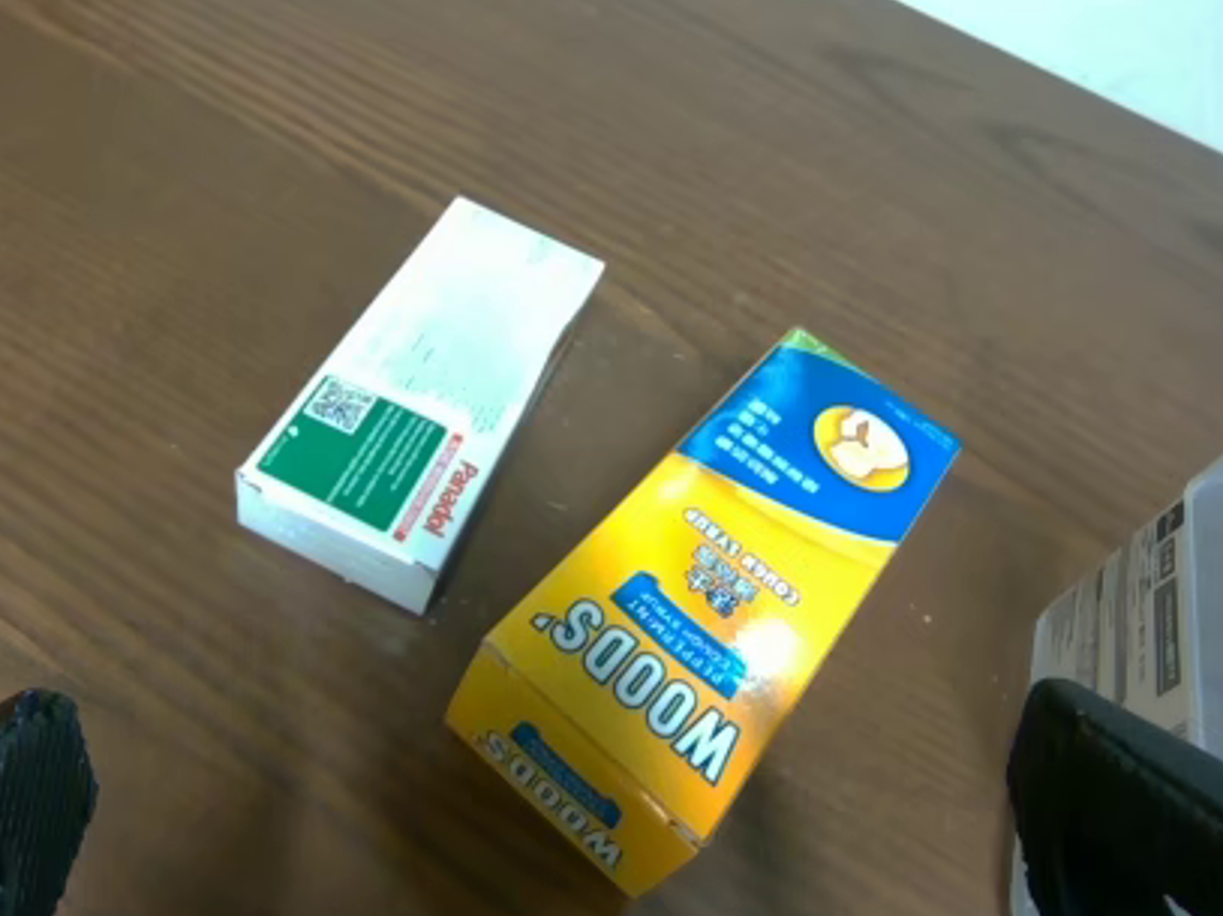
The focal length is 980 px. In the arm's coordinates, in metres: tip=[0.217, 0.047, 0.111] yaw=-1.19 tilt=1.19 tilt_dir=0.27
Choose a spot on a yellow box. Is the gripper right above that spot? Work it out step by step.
Yellow box: at (644, 671)
Going straight down, the gripper lands: below the picture
Gap right in the picture ≈ 0.048 m
Gap up in the picture ≈ 0.050 m
Picture right, in the arm's axes = (cos(yaw), sin(yaw)) = (cos(-1.19), sin(-1.19)) = (0.372, -0.928)
Picture up, in the arm's axes = (-sin(yaw), cos(yaw)) = (0.928, 0.372)
Move = gap right × picture right + gap up × picture up = 0.048 × (0.372, -0.928) + 0.050 × (0.928, 0.372) = (0.064, -0.026) m
Target = tip + move = (0.217, 0.047) + (0.064, -0.026) = (0.281, 0.021) m
Distance to move = √(0.064² + (-0.026)²) = 0.069 m
Lined up (within 0.02 m)? 0.069 ≥ 0.02, so no
